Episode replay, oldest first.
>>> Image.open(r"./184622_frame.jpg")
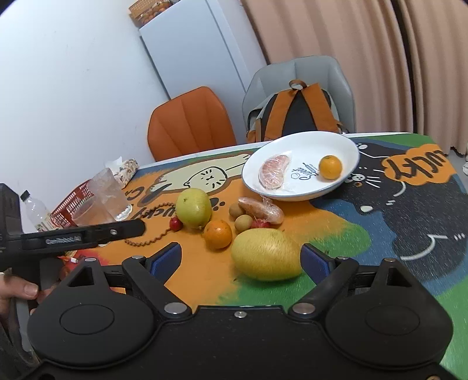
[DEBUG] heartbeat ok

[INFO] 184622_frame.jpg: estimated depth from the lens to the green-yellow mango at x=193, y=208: 13.2 inches
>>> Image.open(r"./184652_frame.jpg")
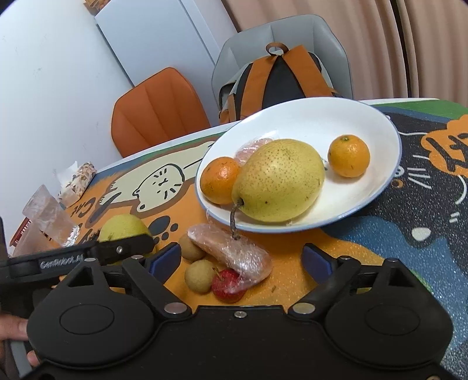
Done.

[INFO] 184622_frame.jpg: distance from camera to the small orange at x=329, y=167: 12.4 inches
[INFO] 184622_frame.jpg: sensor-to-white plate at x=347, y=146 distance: 13.4 inches
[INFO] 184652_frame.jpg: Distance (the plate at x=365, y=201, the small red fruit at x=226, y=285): 4.2 inches
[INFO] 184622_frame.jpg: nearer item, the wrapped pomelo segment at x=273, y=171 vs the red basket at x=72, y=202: The wrapped pomelo segment
